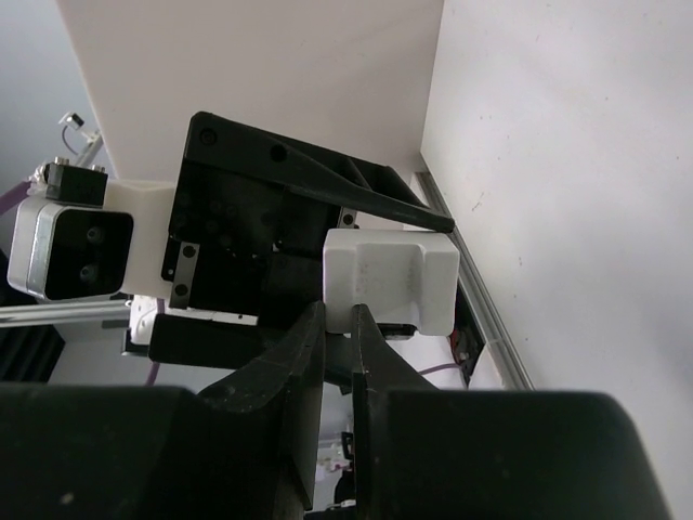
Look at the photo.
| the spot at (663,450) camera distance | 268 mm |
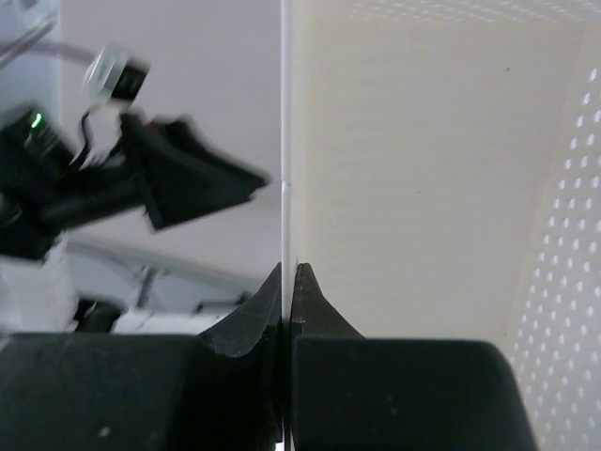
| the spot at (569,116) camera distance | 163 mm |
